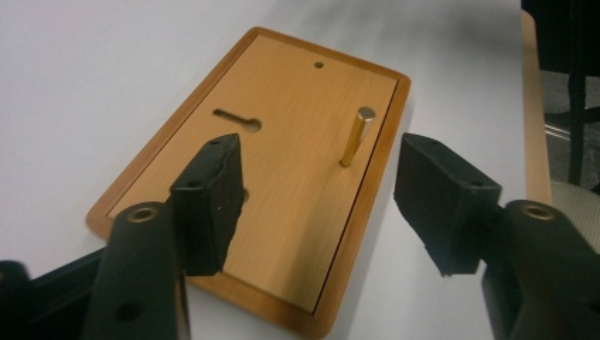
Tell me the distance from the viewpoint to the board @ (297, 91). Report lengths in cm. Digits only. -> 19.4
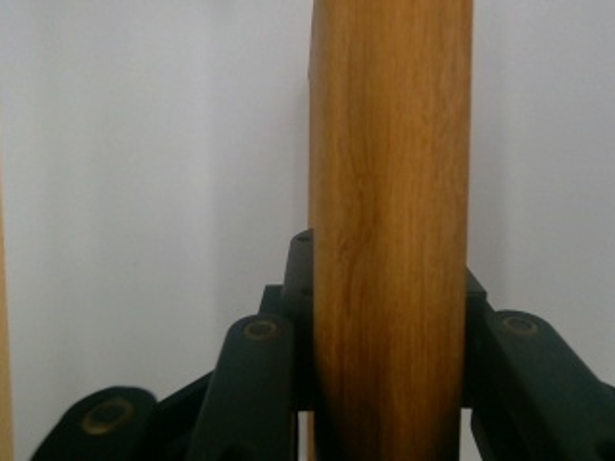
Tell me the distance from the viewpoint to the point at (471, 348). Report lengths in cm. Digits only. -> 7.6
